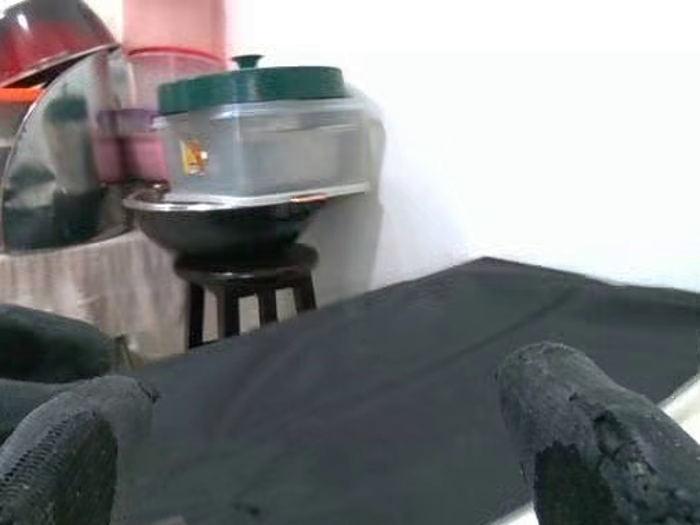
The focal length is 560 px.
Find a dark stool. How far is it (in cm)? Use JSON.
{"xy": [231, 279], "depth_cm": 91.7}
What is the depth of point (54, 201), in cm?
101.6
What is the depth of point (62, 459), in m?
0.069
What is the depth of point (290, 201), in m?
0.856
